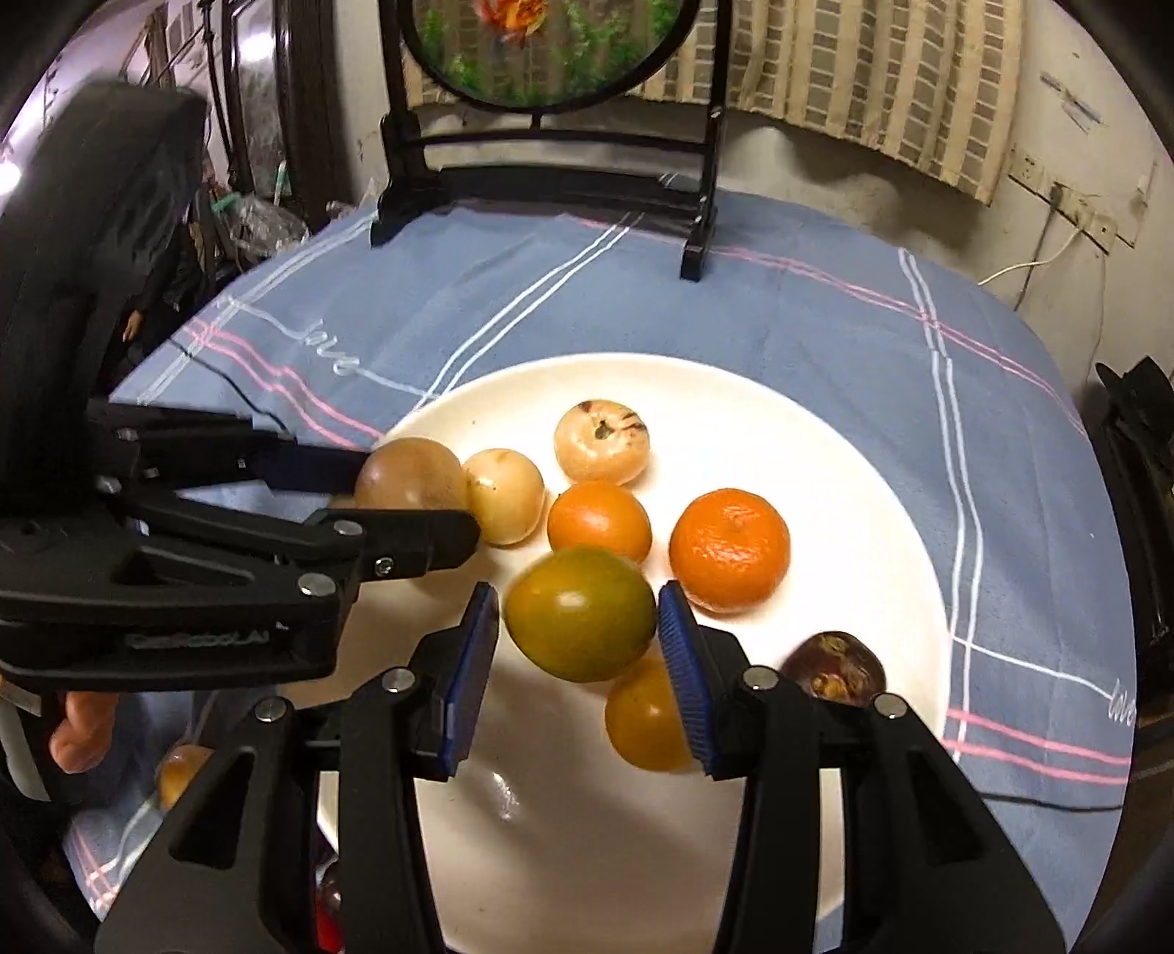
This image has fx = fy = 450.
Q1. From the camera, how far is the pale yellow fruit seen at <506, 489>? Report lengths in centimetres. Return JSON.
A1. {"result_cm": 16.6}

